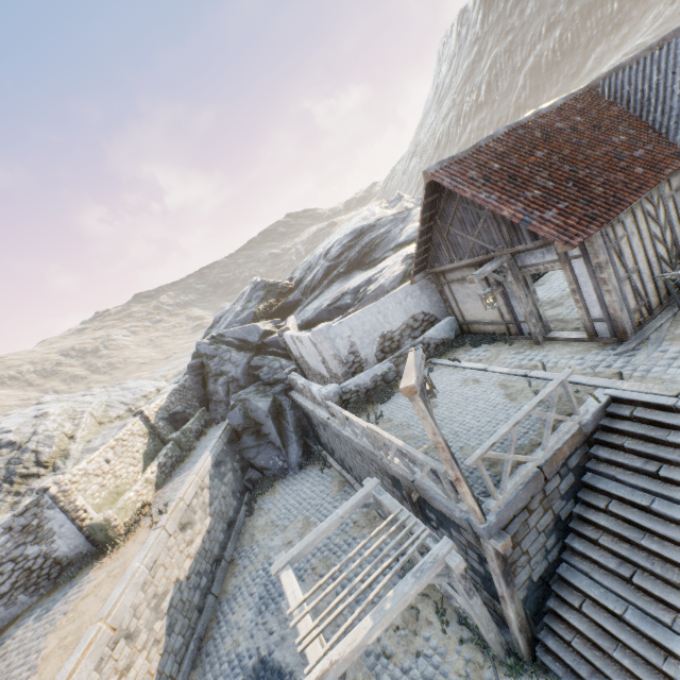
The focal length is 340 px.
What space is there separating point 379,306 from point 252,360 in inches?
403

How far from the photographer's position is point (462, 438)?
827 centimetres

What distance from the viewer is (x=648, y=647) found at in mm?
5375

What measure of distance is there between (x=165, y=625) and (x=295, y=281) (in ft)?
79.8

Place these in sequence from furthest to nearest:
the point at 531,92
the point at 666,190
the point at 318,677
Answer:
the point at 531,92 → the point at 666,190 → the point at 318,677

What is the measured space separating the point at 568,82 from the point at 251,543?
306 feet

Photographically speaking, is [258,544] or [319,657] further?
[258,544]

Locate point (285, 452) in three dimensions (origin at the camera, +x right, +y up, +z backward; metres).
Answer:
(-2.88, -5.89, -17.88)

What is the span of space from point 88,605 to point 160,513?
313 centimetres

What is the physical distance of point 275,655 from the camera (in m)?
9.36

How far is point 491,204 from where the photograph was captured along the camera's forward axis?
8281 millimetres

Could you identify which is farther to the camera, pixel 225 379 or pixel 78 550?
pixel 225 379

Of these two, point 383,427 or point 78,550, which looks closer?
point 383,427

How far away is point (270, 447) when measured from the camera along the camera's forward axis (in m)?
18.2

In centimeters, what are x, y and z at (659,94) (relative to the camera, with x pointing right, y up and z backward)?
(923, 711, -983)

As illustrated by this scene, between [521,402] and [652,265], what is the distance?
4866 mm

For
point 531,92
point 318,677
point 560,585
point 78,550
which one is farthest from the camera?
point 531,92

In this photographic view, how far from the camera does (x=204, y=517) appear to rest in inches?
548

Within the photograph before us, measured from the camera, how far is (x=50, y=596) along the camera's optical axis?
11.7 m

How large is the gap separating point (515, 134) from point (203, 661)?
60.7 ft

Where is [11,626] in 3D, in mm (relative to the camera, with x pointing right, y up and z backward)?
(-10836, -9435, -11203)

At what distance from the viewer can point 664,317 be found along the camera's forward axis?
834cm

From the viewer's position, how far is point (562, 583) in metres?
6.69
